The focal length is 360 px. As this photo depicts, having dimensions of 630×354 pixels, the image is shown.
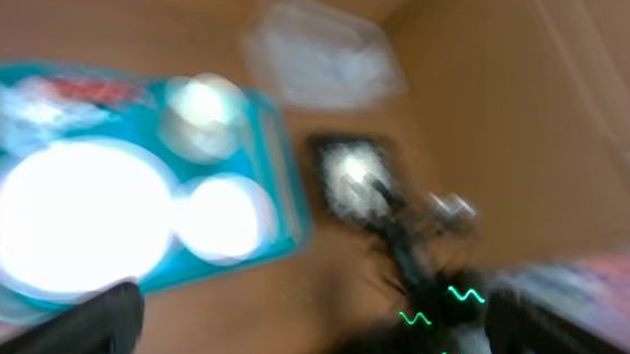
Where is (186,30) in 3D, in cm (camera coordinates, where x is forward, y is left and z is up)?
(63.5, 22.9, 26.2)

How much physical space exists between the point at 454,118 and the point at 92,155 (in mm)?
908

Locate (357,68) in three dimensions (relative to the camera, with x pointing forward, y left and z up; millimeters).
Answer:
(943, -111, 287)

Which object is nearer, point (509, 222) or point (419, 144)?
point (509, 222)

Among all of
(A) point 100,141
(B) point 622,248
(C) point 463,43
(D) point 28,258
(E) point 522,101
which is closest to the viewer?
(D) point 28,258

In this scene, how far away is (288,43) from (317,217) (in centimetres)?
39.4

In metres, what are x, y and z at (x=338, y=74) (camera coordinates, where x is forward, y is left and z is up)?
(0.876, -0.057, 0.250)

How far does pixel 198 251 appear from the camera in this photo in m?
0.501

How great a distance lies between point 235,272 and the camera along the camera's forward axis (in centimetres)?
53.0

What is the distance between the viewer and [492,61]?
0.944 m

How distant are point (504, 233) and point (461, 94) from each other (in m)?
0.400

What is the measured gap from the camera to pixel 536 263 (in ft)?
2.944

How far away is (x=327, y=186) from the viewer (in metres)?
0.691

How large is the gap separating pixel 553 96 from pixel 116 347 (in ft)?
3.317

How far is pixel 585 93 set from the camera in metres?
0.804

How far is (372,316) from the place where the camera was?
67.7 cm

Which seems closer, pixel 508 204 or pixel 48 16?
pixel 48 16

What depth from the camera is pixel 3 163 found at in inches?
15.44

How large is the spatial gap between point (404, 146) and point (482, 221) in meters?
0.298

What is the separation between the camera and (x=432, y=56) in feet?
3.489

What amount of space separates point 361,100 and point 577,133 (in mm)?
503

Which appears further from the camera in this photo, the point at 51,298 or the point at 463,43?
the point at 463,43

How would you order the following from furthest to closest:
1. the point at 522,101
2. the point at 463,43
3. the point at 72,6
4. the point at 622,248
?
1. the point at 463,43
2. the point at 522,101
3. the point at 622,248
4. the point at 72,6
